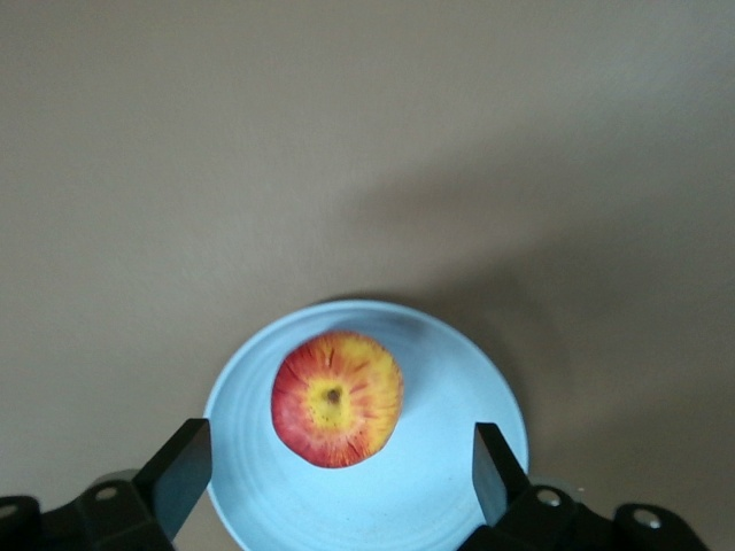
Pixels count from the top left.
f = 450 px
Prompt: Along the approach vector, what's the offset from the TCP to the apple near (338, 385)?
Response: 6.3 centimeters.

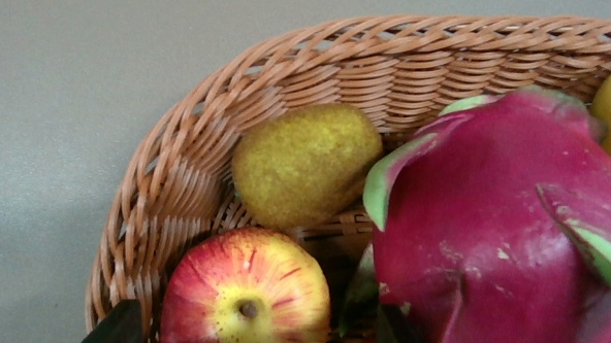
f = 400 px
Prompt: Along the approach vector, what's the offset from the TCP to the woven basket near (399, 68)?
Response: 2.7 centimeters.

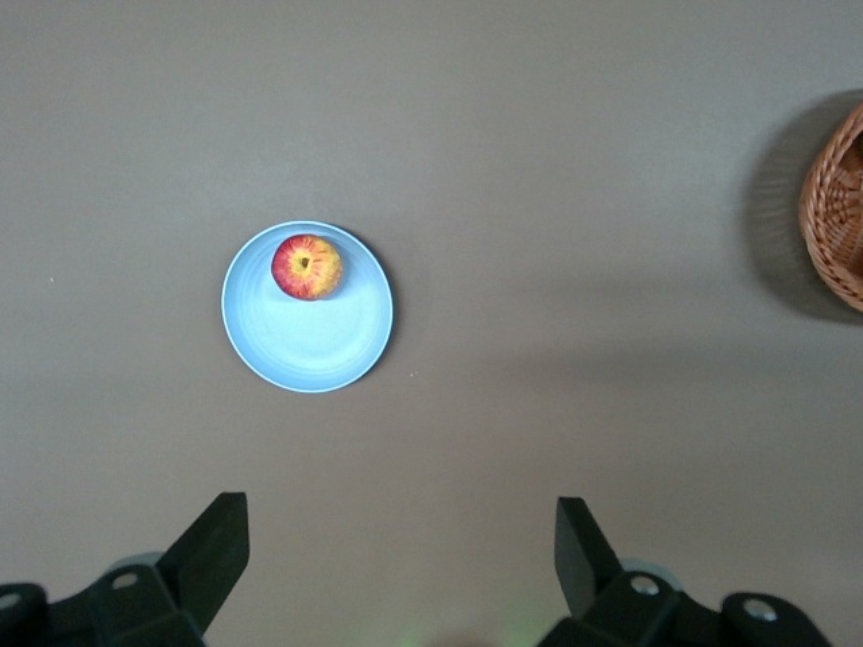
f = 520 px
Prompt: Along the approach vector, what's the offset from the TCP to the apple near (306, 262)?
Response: 39.8 centimeters.

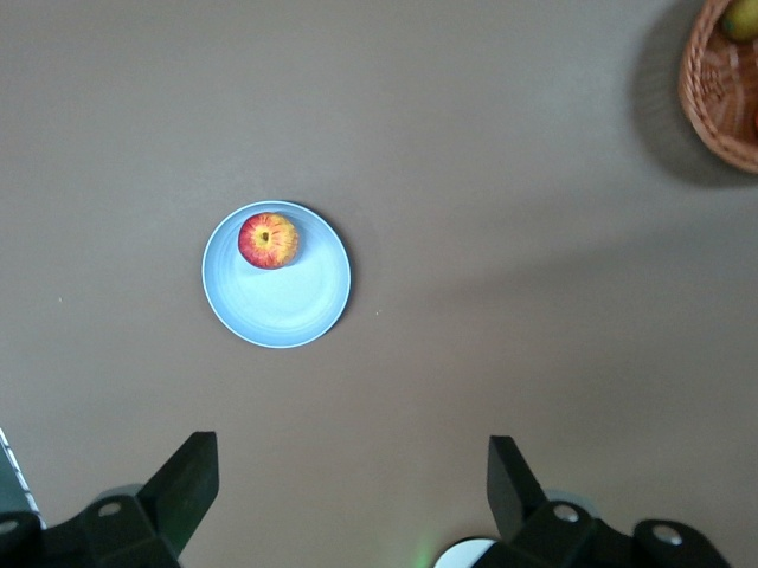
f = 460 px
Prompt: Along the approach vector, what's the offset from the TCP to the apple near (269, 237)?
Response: 40.8 centimeters.

